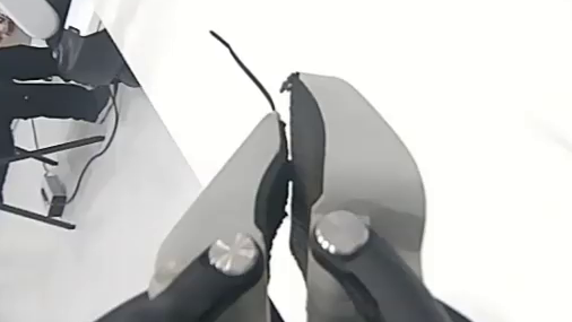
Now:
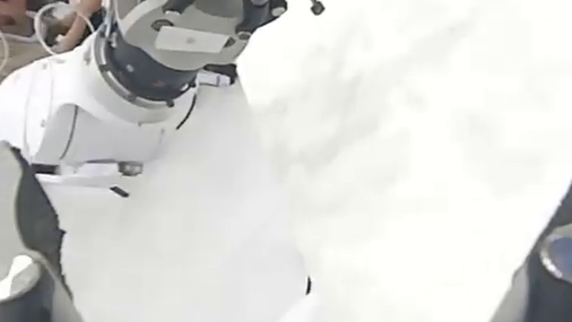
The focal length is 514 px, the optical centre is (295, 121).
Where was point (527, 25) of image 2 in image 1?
out of view
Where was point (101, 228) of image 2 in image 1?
[57, 267]
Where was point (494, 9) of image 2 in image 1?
out of view
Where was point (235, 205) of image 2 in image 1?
[179, 201]
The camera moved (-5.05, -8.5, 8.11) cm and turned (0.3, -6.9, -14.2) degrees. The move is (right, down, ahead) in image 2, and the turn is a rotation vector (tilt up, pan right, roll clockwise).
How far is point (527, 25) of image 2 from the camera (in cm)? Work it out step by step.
Same point in image 1: out of view, so can't triangulate
Depth by eye ≈ 29.8 cm
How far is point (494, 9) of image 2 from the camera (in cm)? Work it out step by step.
Same point in image 1: out of view, so can't triangulate
Depth by eye ≈ 32.0 cm
